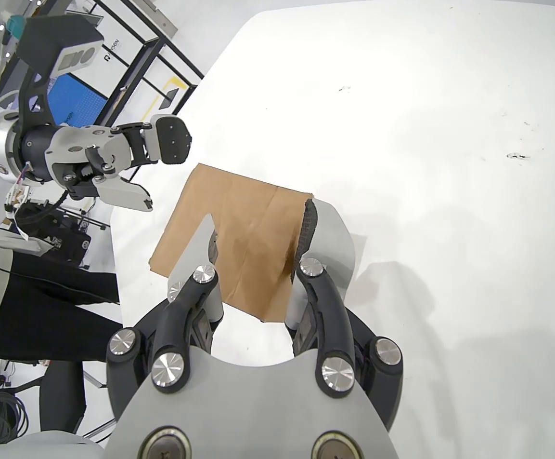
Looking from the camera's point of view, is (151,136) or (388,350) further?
(151,136)

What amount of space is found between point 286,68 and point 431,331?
363mm

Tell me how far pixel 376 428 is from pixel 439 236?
0.487 feet

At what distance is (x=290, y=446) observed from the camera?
1.98 inches

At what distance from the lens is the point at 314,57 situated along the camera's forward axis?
0.301 metres

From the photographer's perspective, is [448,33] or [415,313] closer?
[415,313]

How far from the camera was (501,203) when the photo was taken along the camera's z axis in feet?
0.490

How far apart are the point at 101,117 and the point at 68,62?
1.315 meters

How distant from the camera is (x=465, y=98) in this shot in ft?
0.588

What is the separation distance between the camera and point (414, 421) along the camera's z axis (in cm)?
14.2

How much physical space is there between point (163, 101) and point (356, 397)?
2805 millimetres

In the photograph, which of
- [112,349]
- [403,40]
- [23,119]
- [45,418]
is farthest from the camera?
[45,418]

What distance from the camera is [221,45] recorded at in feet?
6.309

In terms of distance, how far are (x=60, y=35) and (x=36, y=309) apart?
885mm

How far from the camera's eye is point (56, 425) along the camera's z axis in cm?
75.3

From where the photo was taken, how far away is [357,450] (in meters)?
0.050

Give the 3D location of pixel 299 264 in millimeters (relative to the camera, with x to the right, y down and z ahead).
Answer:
(8, 14, 94)

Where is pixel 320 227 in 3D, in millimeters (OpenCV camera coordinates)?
(19, -1, 109)

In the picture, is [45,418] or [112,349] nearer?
[112,349]

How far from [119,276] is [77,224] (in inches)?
65.34

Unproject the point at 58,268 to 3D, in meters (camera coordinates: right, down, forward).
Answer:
(-0.764, 0.141, 0.744)

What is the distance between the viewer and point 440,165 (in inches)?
6.97

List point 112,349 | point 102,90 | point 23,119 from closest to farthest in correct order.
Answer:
point 112,349 < point 23,119 < point 102,90
